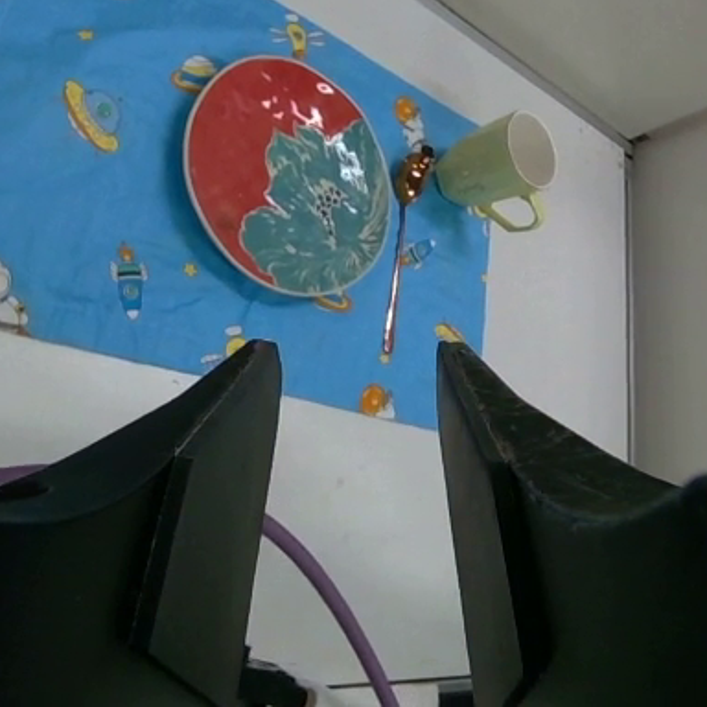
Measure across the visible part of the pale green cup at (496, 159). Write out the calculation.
Actual span ~ 10.3 cm
Edges: (460, 140), (548, 187)
Span in pixels = sqrt((548 - 460)**2 + (187 - 140)**2) = 100 px
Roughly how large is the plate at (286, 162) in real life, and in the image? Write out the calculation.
Actual span ~ 21.2 cm
Edges: (231, 65), (343, 289)
Span in pixels = sqrt((343 - 231)**2 + (289 - 65)**2) = 250 px
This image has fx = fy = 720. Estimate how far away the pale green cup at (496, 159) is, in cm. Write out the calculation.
Depth = focal length * actual span / span in pixels = 720 * 10.3 / 100 = 74.2 cm
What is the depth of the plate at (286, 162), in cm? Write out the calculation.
Depth = focal length * actual span / span in pixels = 720 * 21.2 / 250 = 61.1 cm
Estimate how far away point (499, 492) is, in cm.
7.6
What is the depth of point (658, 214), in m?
1.081
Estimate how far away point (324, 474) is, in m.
0.622
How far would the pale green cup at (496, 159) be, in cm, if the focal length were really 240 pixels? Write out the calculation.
Depth = focal length * actual span / span in pixels = 240 * 10.3 / 100 = 24.7 cm
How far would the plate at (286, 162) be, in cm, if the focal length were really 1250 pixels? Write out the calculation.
Depth = focal length * actual span / span in pixels = 1250 * 21.2 / 250 = 106.0 cm
